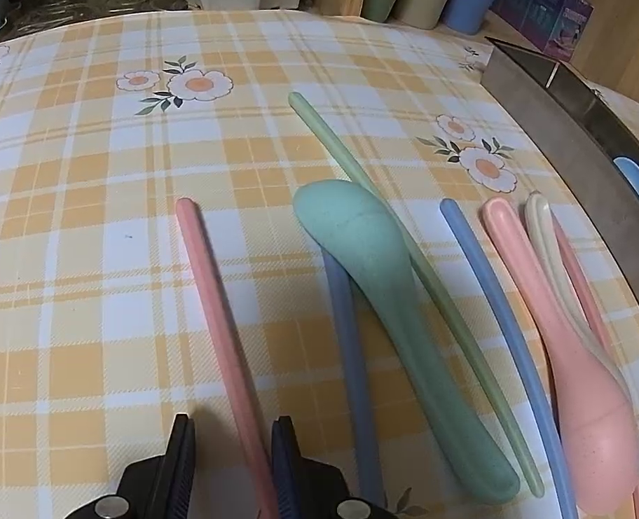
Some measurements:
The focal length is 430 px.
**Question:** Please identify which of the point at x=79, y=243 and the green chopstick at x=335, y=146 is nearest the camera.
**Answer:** the point at x=79, y=243

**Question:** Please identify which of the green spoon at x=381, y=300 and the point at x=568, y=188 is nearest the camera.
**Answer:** the green spoon at x=381, y=300

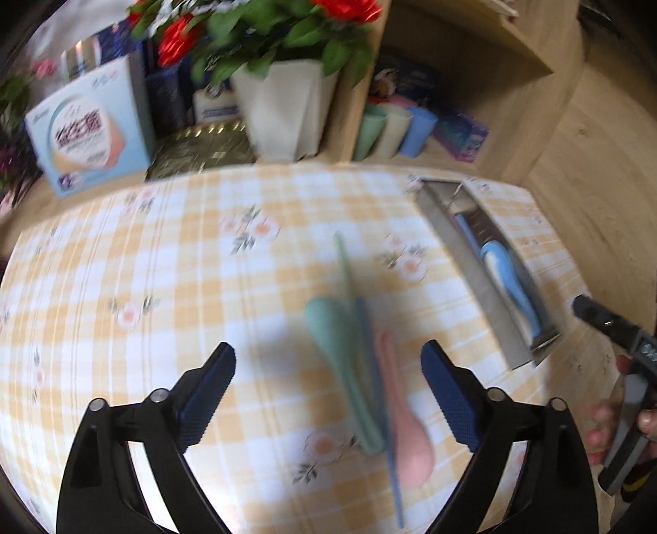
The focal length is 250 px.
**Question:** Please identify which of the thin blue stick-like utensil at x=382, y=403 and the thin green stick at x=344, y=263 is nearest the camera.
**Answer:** the thin blue stick-like utensil

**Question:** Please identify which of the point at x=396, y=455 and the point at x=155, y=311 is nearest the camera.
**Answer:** the point at x=396, y=455

